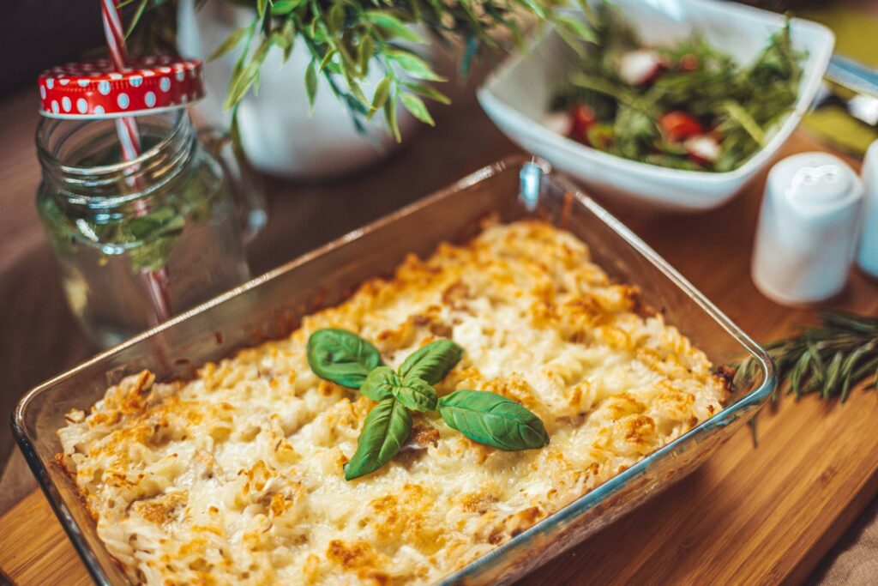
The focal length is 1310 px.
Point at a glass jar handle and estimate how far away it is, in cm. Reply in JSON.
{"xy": [239, 182], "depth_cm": 68.4}
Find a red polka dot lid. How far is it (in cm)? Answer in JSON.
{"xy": [120, 87], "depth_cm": 53.9}
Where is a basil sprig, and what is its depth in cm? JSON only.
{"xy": [416, 397], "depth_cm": 52.5}
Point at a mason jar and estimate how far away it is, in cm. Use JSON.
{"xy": [136, 220], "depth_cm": 57.8}
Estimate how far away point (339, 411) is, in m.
0.537
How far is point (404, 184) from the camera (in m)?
0.698
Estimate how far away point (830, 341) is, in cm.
58.9
